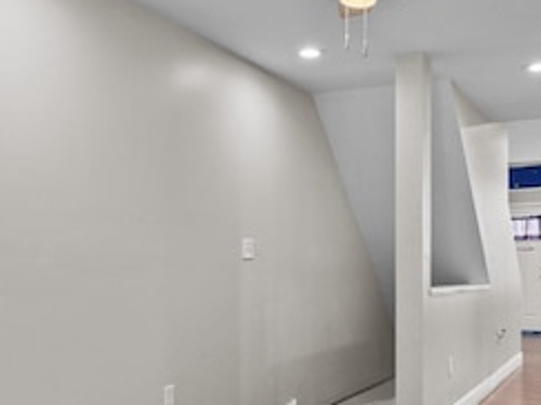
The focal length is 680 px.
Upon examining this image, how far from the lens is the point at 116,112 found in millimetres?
3311

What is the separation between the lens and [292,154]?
482 cm

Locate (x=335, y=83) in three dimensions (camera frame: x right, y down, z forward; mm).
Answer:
(465, -816, 4871)

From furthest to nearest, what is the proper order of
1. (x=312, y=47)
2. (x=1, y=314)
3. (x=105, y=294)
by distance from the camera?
(x=312, y=47), (x=105, y=294), (x=1, y=314)

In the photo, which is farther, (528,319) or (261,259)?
(528,319)

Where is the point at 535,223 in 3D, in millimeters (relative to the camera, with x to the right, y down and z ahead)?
(4074, 348, 10242)

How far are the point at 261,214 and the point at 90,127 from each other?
151 centimetres

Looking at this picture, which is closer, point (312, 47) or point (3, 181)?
point (3, 181)

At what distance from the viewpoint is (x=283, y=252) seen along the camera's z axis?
183 inches

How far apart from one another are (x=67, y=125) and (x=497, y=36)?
91.4 inches

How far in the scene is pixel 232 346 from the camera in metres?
4.03

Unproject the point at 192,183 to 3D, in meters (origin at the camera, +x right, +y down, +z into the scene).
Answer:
(-0.42, -0.09, 3.77)

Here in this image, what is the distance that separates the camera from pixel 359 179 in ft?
18.0

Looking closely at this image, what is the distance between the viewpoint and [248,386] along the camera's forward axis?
165 inches

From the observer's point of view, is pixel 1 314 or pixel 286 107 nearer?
pixel 1 314

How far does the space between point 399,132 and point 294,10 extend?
3.55ft

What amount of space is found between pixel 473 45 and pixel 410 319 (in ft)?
5.33

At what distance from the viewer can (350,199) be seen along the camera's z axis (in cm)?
566

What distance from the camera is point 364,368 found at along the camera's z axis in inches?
232

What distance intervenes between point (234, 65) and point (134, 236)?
140 centimetres

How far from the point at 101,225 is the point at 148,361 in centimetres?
73

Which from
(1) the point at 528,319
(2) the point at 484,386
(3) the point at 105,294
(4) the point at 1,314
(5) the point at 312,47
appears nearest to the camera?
(4) the point at 1,314

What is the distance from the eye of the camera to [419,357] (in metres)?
3.97
